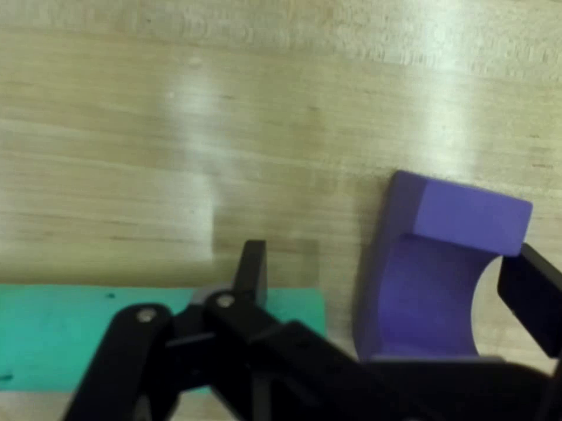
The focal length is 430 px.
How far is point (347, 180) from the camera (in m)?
0.176
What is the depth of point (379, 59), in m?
0.168
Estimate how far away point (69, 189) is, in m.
0.171
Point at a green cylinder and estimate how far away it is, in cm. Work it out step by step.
Pixel: (78, 339)
Endpoints: (62, 285), (62, 390)
Span in the image = 390 - 285 = 105 px
Actual span: about 3.7 cm
Depth = focal length * actual span / span in the image = 430 * 3.7 / 105 = 15.2 cm
